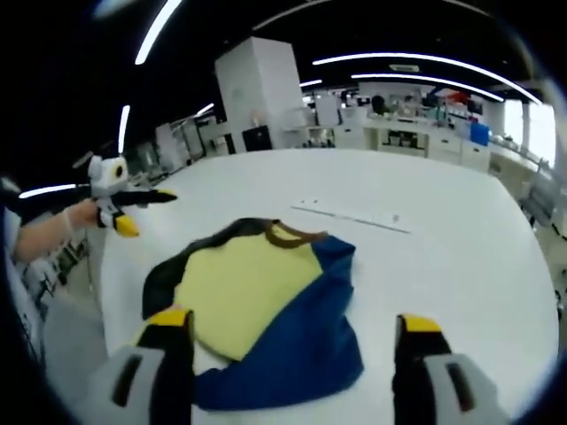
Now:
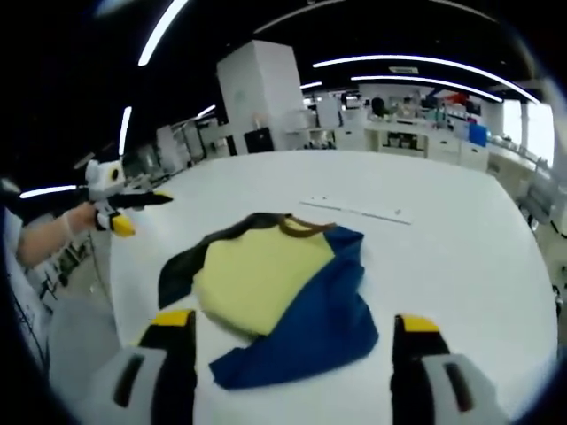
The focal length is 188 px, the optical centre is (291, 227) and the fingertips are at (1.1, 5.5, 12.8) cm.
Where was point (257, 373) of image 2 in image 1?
[232, 397]
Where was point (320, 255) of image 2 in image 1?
[306, 270]
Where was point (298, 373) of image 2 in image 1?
[274, 400]
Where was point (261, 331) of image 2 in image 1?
[235, 356]
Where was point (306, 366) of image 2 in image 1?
[282, 394]
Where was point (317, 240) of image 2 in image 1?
[304, 252]
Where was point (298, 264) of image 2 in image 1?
[282, 278]
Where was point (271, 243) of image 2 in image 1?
[255, 254]
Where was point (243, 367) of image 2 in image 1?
[219, 389]
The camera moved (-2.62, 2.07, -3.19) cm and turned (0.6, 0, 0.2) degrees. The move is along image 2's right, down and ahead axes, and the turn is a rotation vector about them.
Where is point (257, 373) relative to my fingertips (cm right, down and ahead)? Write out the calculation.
In image 1: (232, 397)
Lens distortion: too large to triangulate
Depth ≈ 16.4 cm
Right of the camera ≈ -4.0 cm
Down from the camera ≈ 16.7 cm
Offset = (right, down, depth) − fingertips = (-4.0, 16.7, 16.4) − (1.1, 5.5, 12.8) = (-5.1, 11.2, 3.6) cm
Between the fingers? no
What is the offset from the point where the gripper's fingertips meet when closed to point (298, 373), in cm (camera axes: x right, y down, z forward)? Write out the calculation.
In image 1: (274, 400)
Lens distortion: too large to triangulate
Depth ≈ 16.4 cm
Right of the camera ≈ 0.7 cm
Down from the camera ≈ 16.3 cm
Offset = (right, down, depth) − fingertips = (0.7, 16.3, 16.4) − (1.1, 5.5, 12.8) = (-0.4, 10.8, 3.6) cm
Between the fingers? no
